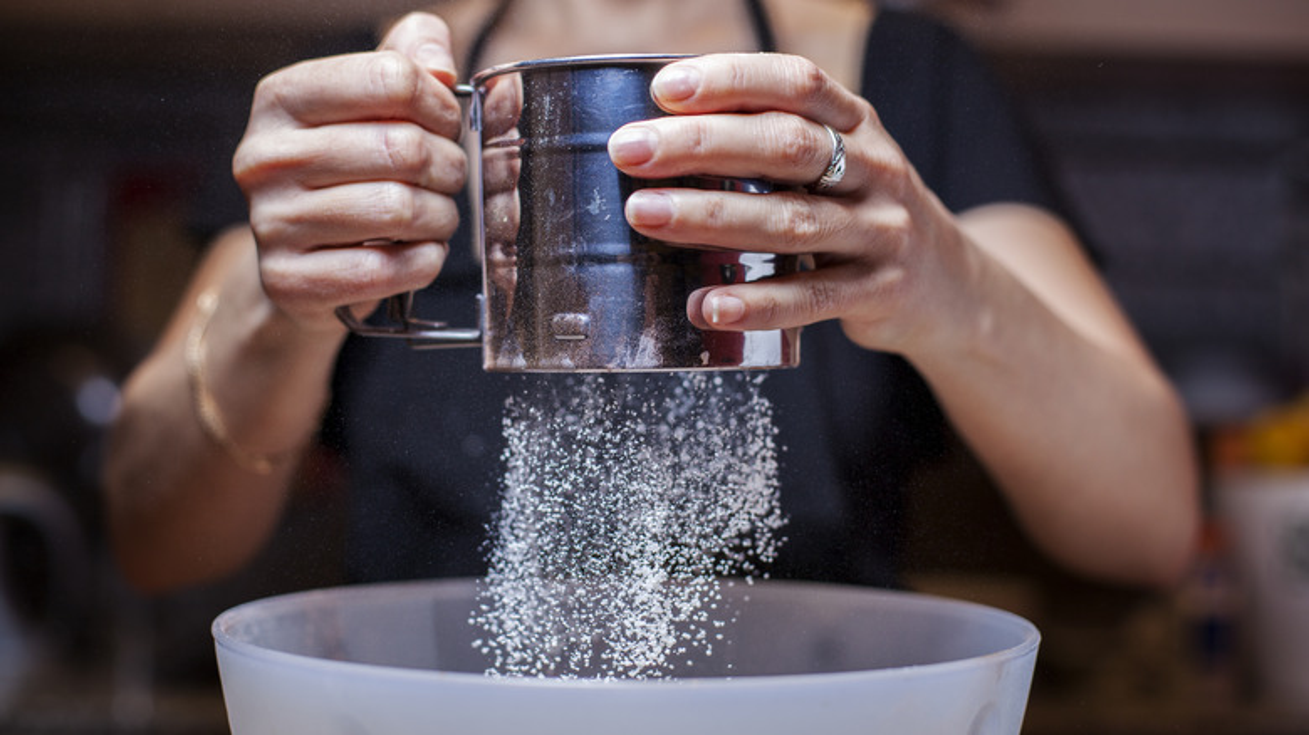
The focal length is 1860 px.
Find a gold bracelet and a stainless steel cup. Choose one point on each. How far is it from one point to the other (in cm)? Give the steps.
Gold bracelet: pixel (207, 396), depth ≈ 64.3 cm
Stainless steel cup: pixel (583, 237), depth ≈ 53.0 cm
Offset across the image ≈ 14.2 cm
Depth offset = 64.3 − 53.0 = 11.3 cm
Straight-line distance = √(offset across the image² + depth offset²) = √(14.2² + 11.3²) = 18.1 cm
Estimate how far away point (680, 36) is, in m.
0.658
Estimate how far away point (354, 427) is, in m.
0.601
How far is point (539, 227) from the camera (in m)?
0.537
